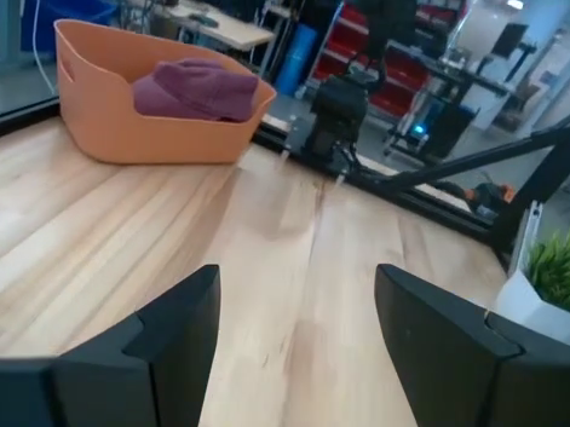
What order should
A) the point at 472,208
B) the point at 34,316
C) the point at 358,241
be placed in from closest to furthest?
the point at 34,316, the point at 358,241, the point at 472,208

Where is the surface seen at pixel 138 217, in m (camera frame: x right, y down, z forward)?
(-0.159, 0.004, 0.416)

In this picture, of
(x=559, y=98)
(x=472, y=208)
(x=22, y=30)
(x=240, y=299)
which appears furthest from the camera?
(x=559, y=98)

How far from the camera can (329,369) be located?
1.152 ft

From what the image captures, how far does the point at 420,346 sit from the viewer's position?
8.3cm

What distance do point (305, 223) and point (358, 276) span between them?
4.18 inches

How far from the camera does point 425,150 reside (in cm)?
396.5

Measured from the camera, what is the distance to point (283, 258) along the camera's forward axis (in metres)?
0.459

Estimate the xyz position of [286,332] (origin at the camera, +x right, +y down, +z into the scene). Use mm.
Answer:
(1, 111, 367)

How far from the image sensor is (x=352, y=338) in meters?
0.395

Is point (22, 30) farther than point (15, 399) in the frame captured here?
Yes

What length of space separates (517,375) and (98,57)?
0.620 m

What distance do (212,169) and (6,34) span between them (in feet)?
8.717

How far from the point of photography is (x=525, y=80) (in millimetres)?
3873

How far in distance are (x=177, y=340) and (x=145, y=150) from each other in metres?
0.447

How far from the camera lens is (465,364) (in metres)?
0.068

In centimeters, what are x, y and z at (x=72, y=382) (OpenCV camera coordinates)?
(-2.1, 1.7, 3.8)

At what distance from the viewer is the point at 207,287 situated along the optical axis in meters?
0.089

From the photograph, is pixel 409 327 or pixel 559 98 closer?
pixel 409 327

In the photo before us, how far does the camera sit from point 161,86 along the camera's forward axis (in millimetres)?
516

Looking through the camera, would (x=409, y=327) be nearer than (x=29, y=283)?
Yes

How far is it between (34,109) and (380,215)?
53.1 cm

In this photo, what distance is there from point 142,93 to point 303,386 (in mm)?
404
